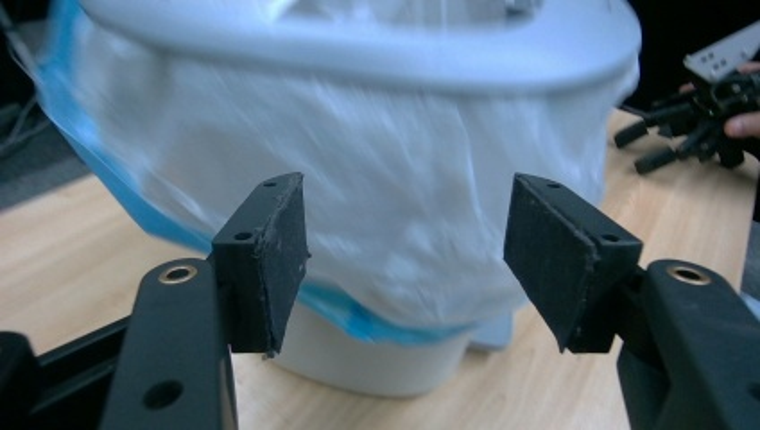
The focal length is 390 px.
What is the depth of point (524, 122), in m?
0.110
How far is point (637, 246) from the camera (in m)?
0.068
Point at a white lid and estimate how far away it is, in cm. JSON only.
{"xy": [552, 49], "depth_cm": 11.1}
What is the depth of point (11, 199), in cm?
133.3
